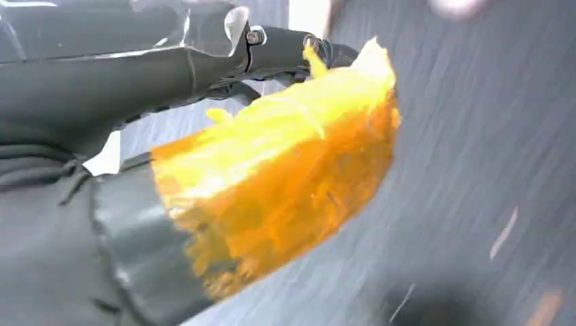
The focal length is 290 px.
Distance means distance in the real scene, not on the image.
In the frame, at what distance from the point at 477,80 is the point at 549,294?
0.330 m

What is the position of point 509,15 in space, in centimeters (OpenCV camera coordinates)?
(33.8, -23.3, 45.0)

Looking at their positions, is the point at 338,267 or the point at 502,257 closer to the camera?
the point at 502,257

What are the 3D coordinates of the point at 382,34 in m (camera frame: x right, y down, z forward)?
(0.175, -0.254, 0.564)

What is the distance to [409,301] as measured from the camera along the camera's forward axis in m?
0.502

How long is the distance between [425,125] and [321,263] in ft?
1.103

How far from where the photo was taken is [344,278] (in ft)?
1.887

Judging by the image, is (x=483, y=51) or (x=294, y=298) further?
(x=294, y=298)

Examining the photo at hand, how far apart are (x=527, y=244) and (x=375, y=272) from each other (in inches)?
9.48

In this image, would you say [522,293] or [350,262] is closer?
[522,293]

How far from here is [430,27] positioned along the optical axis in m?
0.515

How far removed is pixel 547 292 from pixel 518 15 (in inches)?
16.21

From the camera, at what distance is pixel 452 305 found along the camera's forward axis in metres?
0.466

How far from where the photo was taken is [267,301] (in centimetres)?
66.6

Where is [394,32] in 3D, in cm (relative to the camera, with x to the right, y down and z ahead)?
(19.4, -25.1, 55.0)

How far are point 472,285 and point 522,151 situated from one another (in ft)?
0.722

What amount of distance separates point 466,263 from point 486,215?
0.084 metres

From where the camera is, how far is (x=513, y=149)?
1.428ft

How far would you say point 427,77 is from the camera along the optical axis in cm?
51.2

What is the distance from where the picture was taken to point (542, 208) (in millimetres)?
412

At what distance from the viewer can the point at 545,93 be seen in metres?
0.420
